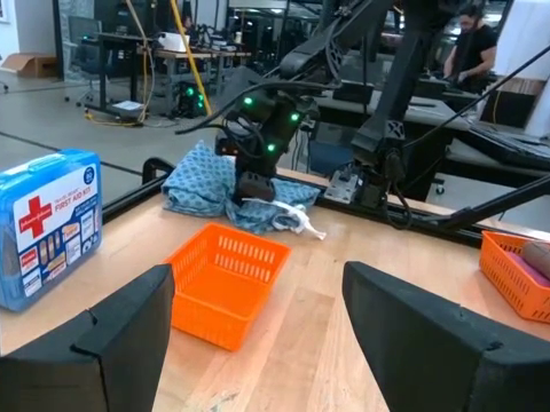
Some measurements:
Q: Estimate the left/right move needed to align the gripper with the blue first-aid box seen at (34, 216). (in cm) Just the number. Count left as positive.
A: 19.6
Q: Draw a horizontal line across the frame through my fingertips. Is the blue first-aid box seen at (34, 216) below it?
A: no
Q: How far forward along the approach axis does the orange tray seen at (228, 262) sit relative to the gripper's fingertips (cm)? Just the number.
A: 33.8
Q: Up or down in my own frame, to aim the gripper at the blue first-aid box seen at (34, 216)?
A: down
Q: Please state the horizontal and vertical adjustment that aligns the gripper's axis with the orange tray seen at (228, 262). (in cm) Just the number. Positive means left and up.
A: [0.7, -17.6]
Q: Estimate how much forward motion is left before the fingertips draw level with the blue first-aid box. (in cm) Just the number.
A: 23.9
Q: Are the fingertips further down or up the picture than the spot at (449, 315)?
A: up
